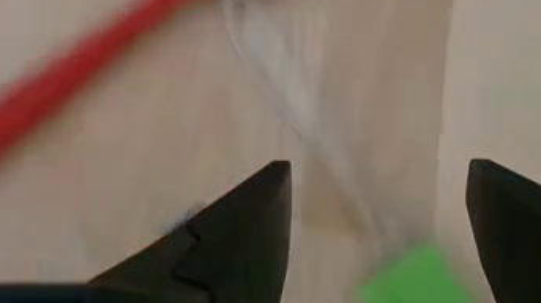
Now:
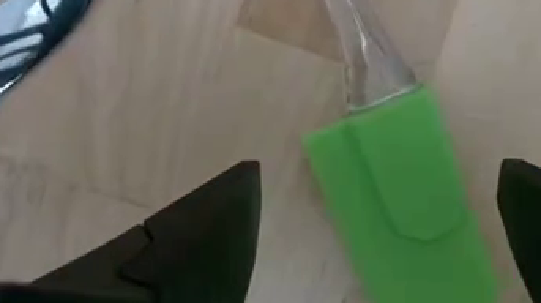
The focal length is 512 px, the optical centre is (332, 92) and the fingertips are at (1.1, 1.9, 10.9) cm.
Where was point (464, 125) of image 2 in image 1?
[463, 262]
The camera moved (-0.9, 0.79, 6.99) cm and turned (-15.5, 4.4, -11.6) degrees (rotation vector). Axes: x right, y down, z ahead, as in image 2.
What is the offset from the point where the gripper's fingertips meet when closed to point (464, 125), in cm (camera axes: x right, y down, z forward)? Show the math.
Match in image 1: (463, 262)
Lens distortion: small
With the camera's turn undone = (463, 262) rotated by (15.5, -4.4, 11.6) degrees = (395, 134)
Disparity in x = 395 - 464 = -69 px
Pixels from centre = 395 - 332 = 63 px
Depth = (focal length * move right - pixels from centre * move ahead) / disparity = (512 * (-0.9) - 63 * 6.99) / (-69) = (-460.8 - 440.37) / (-69) = -901.17 / (-69) = 13.1 cm
Right of the camera = (x - centre x) * depth / focal length = (464 - 332) * 13.1 / 512 = 3.4 cm
Down from the camera = (y - centre y) * depth / focal length = (125 - 92) * 13.1 / 512 = 0.8 cm
Offset = (right, down, depth) - fingertips = (3.4, 0.8, 13.1) - (1.1, 1.9, 10.9) = (2.3, -1.1, 2.2) cm
Is that point where the fingertips would close? no
